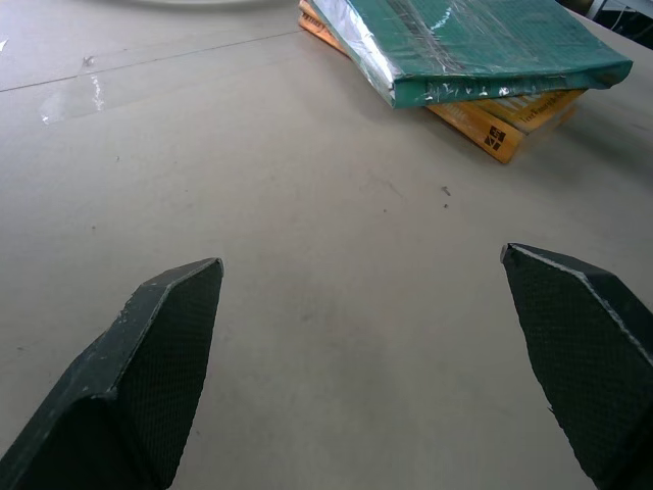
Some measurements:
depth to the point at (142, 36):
29 centimetres
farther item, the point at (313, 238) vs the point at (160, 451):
the point at (313, 238)
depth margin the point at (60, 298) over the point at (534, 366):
6 centimetres
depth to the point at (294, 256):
18 centimetres
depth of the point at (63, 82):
24 centimetres
